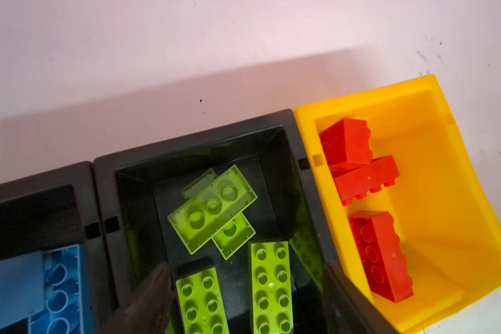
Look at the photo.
Q: Identify which of the lime green brick at <208, 211> and the yellow container at <457, 250> is closer to the gripper's fingertips. Return JSON.
A: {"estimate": "lime green brick"}
Q: if the gripper shifts left, is it moving toward the lime green lego at <203, 314>? Return JSON.
A: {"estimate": true}
Q: To head to the lime green brick at <208, 211>, should the lime green lego at <203, 314> move down or up in the image? Return JSON.
A: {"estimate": "up"}
